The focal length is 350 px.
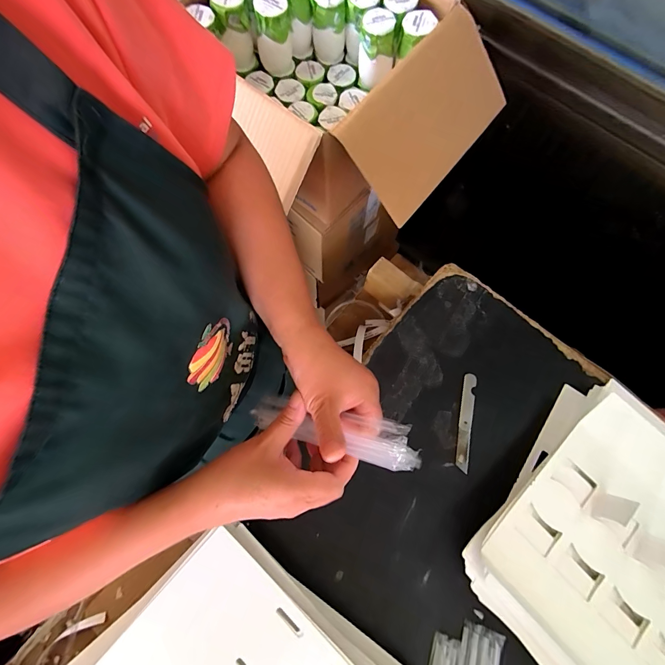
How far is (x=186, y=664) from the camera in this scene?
1.303 ft

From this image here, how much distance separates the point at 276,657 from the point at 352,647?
90 millimetres

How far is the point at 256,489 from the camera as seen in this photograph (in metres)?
0.27

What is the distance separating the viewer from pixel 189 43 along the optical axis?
24.7 centimetres

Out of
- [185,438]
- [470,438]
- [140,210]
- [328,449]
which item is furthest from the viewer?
[470,438]

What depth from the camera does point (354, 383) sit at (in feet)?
0.98

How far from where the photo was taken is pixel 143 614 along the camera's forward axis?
1.361ft

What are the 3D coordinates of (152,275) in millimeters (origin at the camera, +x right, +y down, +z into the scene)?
(-110, -35, 214)

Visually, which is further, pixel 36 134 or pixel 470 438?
pixel 470 438

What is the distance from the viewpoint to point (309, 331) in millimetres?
294

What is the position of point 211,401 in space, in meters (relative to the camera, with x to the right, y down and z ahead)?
(-0.108, 0.062, 0.311)

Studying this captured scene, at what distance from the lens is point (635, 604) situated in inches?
16.78

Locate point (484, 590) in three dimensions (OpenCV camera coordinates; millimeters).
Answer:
(196, 333, 450)

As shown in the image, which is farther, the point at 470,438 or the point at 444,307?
the point at 444,307

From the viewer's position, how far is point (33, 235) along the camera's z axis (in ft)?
0.54

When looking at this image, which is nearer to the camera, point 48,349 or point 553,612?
point 48,349

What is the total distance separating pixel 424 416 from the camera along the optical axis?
1.768 ft

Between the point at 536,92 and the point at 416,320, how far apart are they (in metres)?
0.51

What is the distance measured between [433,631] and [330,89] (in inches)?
33.65

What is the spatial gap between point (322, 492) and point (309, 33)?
724mm

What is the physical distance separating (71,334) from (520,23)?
0.85 m

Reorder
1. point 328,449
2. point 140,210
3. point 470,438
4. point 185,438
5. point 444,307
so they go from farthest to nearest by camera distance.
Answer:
1. point 444,307
2. point 470,438
3. point 185,438
4. point 328,449
5. point 140,210

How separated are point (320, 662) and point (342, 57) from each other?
2.980 ft
